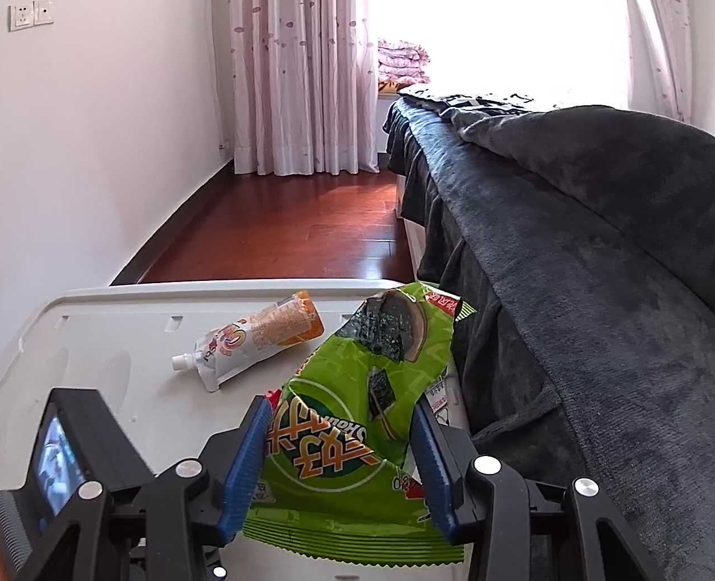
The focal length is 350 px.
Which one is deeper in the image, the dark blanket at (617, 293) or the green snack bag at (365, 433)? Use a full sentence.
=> Given the green snack bag at (365, 433) and the dark blanket at (617, 293), the farther one from the lens is the dark blanket.
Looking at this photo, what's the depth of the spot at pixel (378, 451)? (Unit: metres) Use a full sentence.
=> The spot at pixel (378, 451) lies at roughly 0.101 m from the camera.
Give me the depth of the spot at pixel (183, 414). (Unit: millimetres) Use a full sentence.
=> The spot at pixel (183, 414) has a depth from the camera of 297 mm.
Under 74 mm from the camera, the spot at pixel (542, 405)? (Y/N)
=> N
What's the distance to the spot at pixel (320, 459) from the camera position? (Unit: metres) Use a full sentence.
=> The camera is separated from the spot at pixel (320, 459) by 0.094 m.
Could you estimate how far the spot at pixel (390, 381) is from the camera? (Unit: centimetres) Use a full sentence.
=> Looking through the camera, the spot at pixel (390, 381) is about 10.9 cm away.
